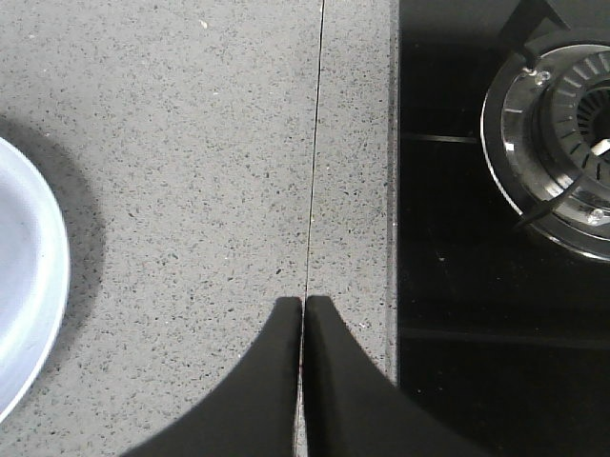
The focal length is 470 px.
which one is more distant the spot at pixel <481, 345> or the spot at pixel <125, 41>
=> The spot at pixel <125, 41>.
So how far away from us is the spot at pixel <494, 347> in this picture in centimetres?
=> 30.0 cm.
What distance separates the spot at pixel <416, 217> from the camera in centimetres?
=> 32.6 cm.
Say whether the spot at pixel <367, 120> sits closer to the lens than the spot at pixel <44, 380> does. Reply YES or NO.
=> NO.
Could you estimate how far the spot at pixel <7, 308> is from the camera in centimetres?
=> 29.1 cm.
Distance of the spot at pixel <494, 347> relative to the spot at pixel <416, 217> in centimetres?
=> 9.5 cm.
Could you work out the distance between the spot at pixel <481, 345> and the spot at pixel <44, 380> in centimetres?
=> 26.8 cm.
